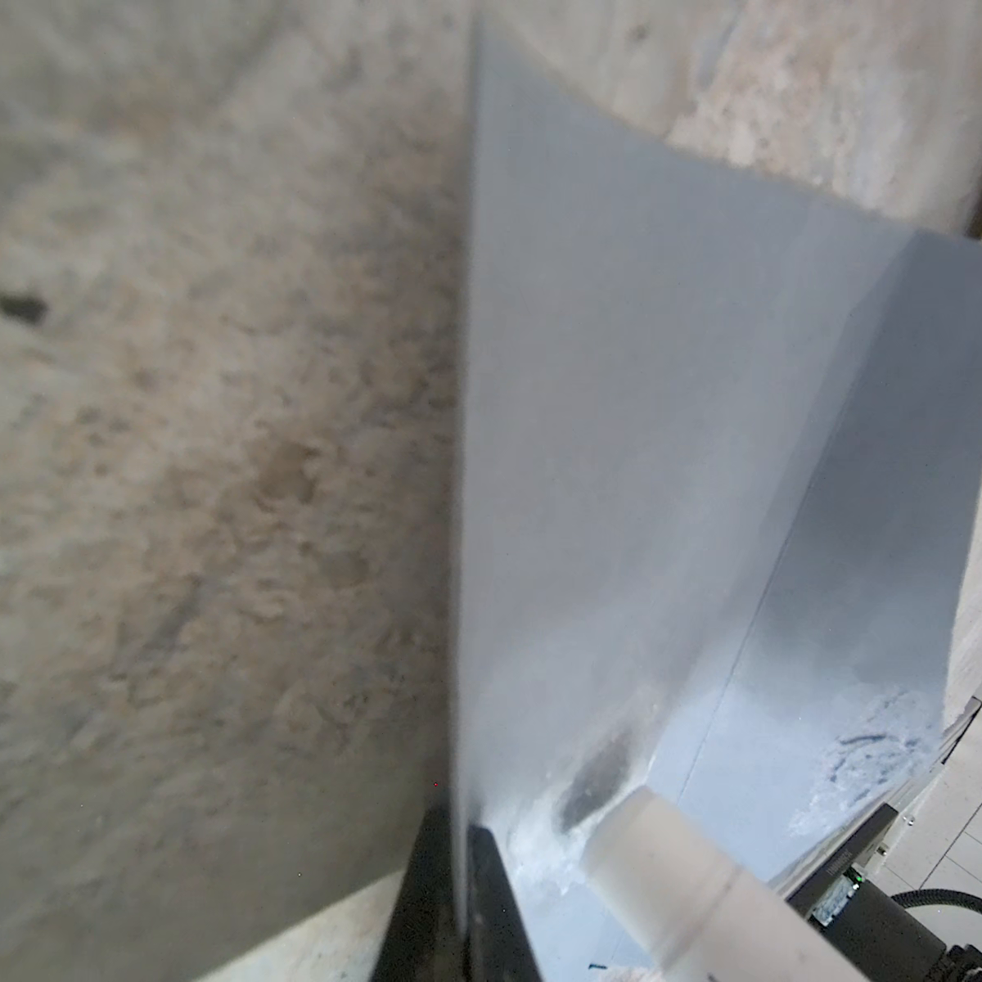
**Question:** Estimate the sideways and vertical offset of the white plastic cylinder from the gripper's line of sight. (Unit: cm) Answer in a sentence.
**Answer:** Relative to where the gripper currently aims, the white plastic cylinder lies 4.8 centimetres to the right and 1.2 centimetres down.

